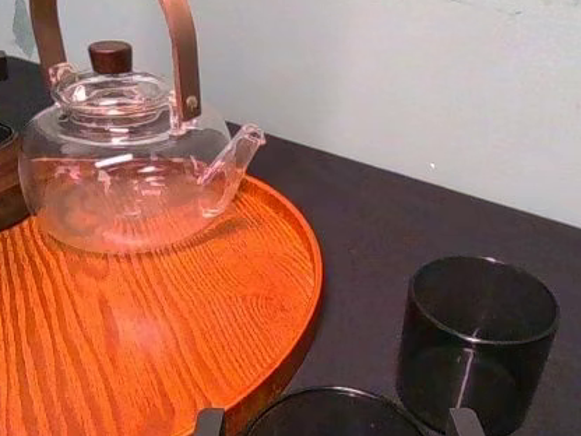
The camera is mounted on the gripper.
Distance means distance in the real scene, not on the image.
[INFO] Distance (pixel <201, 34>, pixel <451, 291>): 43 centimetres.
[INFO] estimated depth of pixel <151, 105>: 35 centimetres.
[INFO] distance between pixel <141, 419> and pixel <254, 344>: 7 centimetres.
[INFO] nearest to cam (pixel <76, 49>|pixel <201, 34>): Pixel <201, 34>.
